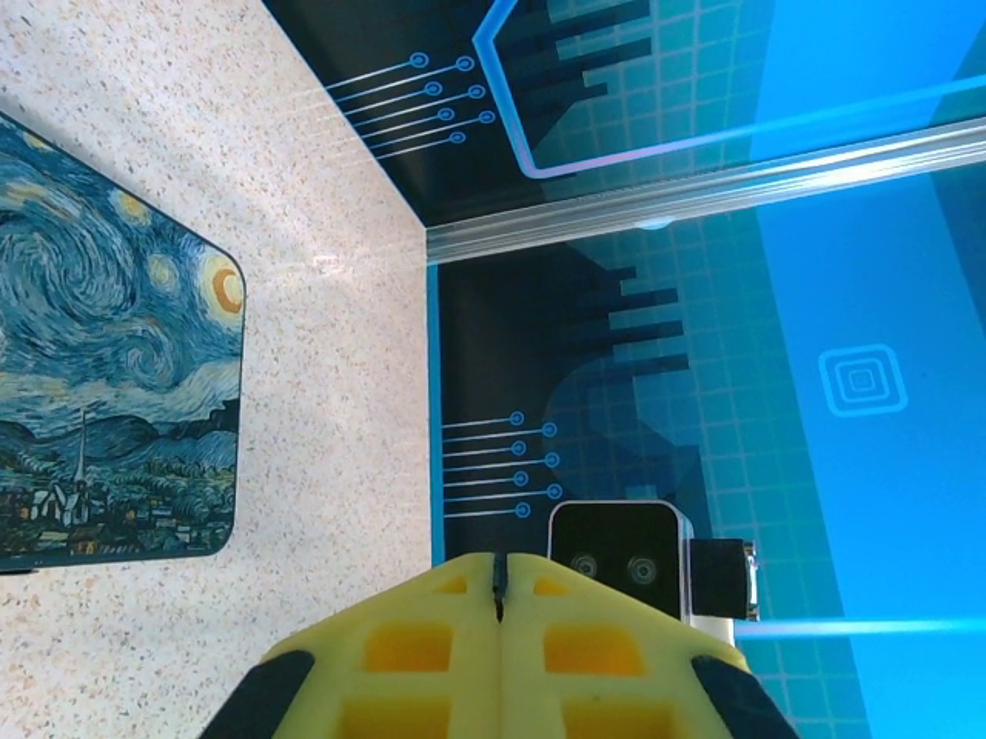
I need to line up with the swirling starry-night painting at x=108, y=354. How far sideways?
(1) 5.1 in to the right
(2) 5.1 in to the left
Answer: (2)
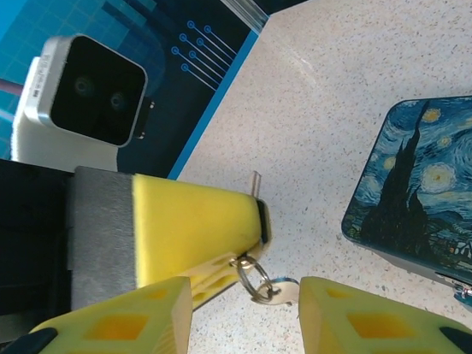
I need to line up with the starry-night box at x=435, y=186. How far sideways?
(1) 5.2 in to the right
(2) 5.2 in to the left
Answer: (1)
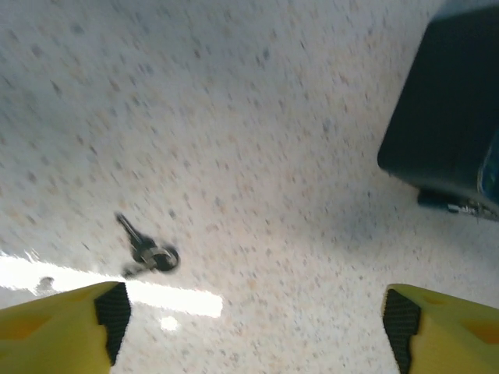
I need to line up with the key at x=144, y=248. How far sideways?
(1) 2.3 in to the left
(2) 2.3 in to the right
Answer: (1)
